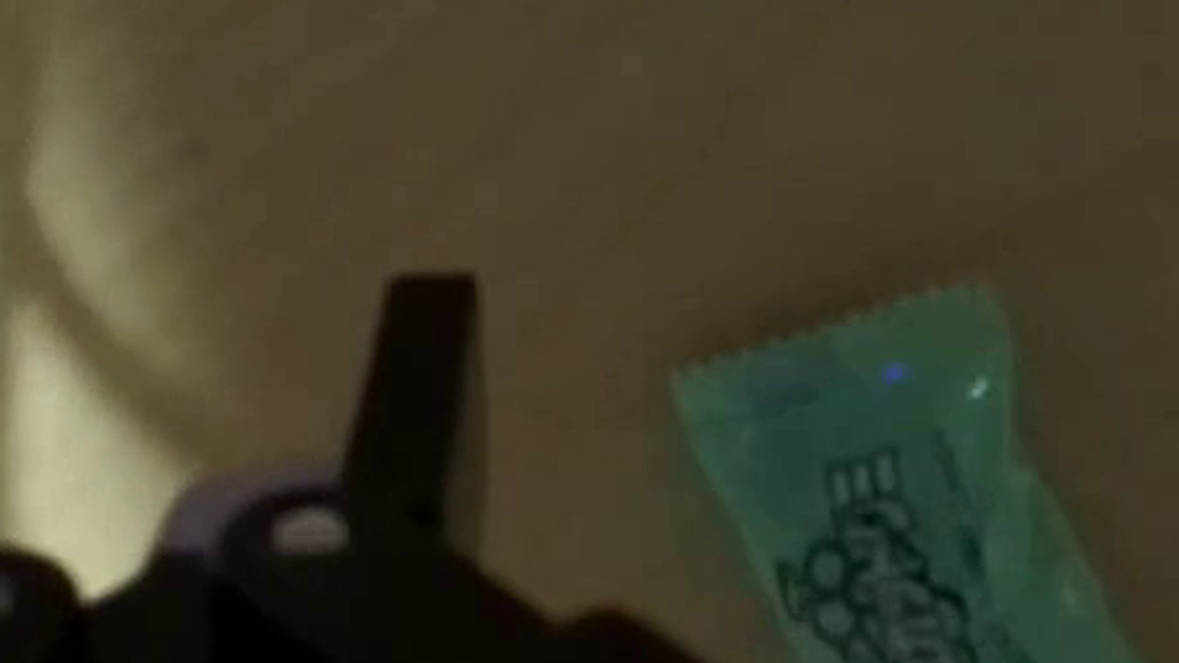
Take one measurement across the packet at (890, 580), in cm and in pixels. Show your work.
Actual size ≈ 3.2 cm
Edge pixels: (778, 630), (1055, 508)
Size in pixels = √((1055 - 778)² + (630 - 508)²) = 303 px
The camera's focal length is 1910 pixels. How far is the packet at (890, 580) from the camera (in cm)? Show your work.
Depth = focal length × actual size / size in pixels = 1910 × 3.2 / 303 = 20.2 cm
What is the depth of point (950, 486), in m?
0.200
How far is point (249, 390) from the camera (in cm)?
22.0
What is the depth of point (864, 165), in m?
0.202
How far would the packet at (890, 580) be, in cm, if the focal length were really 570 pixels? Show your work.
Depth = focal length × actual size / size in pixels = 570 × 3.2 / 303 = 6.0 cm
